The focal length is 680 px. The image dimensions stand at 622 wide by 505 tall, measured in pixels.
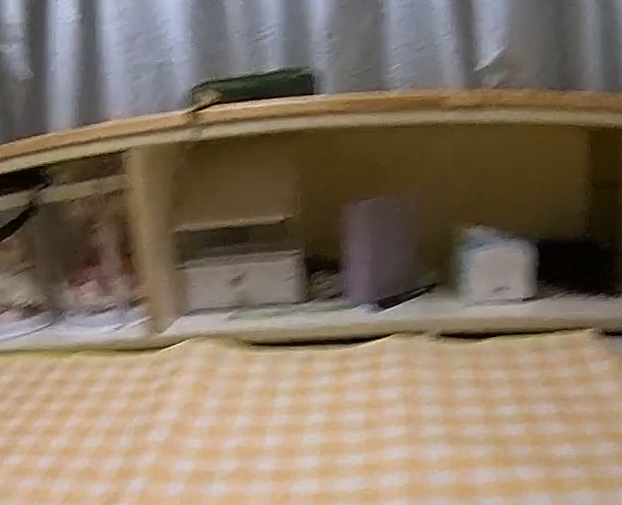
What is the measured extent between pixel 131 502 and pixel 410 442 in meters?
0.262

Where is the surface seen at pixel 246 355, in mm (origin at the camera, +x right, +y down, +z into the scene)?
(-80, 125, 832)

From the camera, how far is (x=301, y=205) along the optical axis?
1.058 metres

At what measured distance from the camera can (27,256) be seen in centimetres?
100.2

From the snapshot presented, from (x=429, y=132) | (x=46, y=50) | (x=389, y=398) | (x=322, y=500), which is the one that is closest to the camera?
(x=322, y=500)

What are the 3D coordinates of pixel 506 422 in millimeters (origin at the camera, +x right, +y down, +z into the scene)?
(189, 161, 625)

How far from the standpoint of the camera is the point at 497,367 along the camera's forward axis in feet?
2.422

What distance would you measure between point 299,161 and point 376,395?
1.518ft

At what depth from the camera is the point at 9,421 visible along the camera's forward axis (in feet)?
2.370

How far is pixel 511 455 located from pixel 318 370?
0.269m

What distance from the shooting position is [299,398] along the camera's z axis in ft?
2.365

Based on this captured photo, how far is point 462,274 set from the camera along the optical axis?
3.046 feet

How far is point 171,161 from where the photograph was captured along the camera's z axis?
0.954m

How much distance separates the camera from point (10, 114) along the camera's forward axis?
121.1 centimetres

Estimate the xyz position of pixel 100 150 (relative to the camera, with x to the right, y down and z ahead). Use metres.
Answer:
(-0.267, -0.139, 0.842)

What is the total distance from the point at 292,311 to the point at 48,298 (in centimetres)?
39.2

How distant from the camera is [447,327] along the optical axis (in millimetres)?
859

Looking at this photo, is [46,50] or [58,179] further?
[46,50]

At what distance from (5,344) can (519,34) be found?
3.067 ft

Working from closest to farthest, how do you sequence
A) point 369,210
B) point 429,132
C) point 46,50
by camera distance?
point 369,210 < point 429,132 < point 46,50

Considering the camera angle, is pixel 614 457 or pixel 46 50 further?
pixel 46 50

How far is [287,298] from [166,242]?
0.187m
